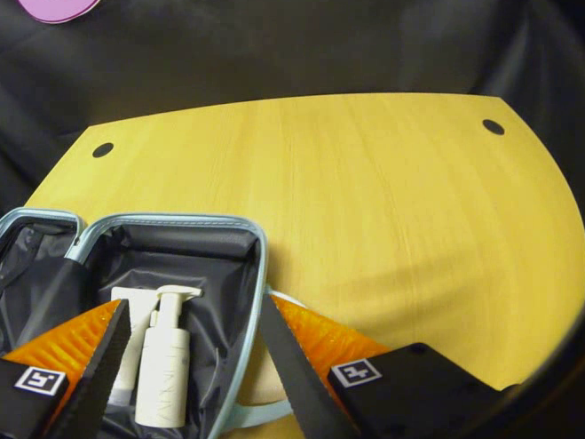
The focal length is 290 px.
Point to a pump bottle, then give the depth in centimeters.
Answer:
[163,379], 21.1 centimeters

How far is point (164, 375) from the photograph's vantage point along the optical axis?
0.21 m

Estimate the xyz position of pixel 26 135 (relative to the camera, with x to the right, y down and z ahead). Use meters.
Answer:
(-0.831, -0.297, 0.576)

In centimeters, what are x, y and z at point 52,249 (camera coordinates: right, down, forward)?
(-33.4, 6.2, 30.2)

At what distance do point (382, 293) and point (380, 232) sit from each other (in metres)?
0.09

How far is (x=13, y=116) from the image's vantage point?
50.6cm

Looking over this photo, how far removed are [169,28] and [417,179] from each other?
56.9 centimetres

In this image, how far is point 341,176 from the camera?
440mm

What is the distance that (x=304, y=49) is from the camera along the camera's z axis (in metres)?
0.51

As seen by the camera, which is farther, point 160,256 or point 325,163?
point 325,163

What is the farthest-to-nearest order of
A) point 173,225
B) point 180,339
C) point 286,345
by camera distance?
point 173,225 → point 180,339 → point 286,345

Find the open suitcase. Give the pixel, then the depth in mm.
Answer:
(192, 251), 319 mm

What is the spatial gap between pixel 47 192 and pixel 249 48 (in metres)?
0.59

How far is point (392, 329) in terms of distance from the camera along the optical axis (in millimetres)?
284

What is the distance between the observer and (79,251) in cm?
26.3

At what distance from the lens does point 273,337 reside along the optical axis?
0.458 ft

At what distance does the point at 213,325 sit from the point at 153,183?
1.043 ft

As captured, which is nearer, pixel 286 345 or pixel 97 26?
pixel 286 345

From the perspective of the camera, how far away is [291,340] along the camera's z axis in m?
0.12
